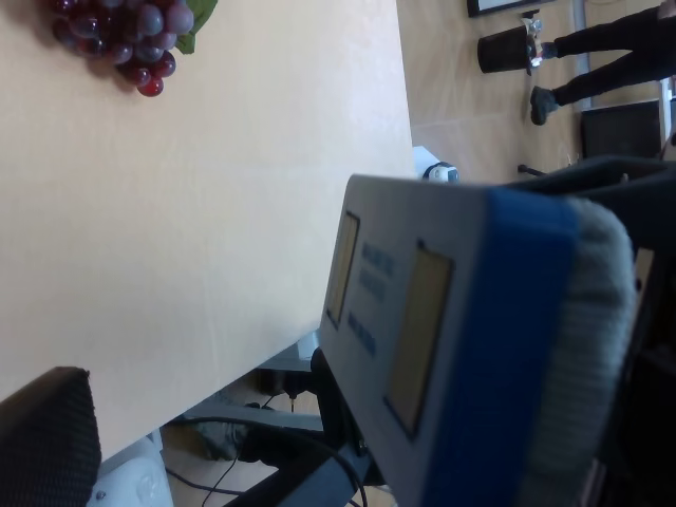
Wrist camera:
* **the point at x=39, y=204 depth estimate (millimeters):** 394
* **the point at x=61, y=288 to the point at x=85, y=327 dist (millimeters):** 31
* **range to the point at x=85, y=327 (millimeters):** 419
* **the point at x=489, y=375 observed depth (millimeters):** 103
